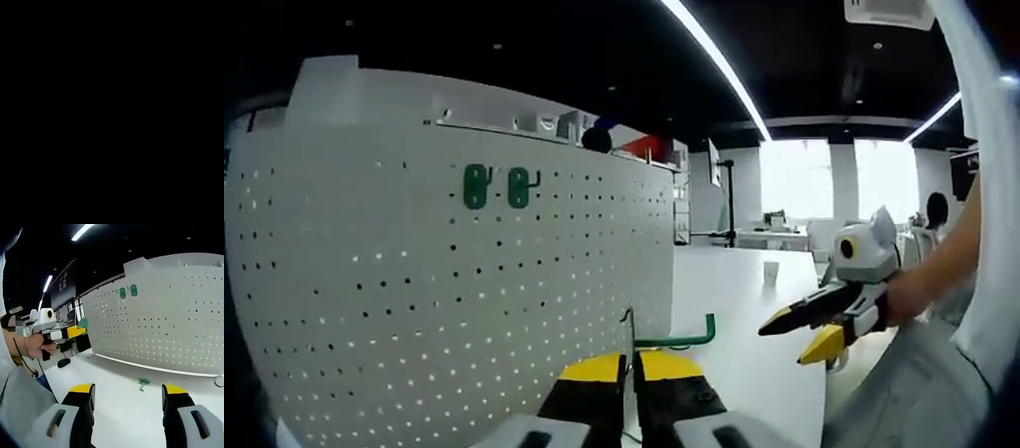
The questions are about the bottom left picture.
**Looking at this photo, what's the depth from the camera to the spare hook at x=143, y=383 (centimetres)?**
Close to 29.4 cm.

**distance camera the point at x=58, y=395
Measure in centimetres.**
The point at x=58, y=395 sits about 30.1 cm away.

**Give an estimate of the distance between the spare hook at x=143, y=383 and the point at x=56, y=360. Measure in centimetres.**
Roughly 311.2 cm.

